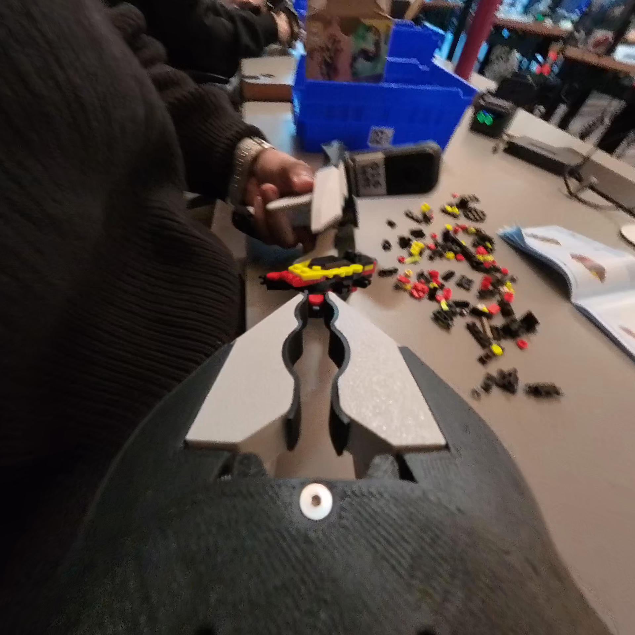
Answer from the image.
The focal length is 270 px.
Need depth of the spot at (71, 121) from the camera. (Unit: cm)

11.7 centimeters

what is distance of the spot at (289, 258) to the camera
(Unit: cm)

30.4 centimeters

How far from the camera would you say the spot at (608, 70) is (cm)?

145.8 centimeters

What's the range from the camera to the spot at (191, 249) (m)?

0.187 meters

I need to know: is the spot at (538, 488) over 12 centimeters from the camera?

Yes

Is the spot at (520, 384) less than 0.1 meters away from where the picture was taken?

No

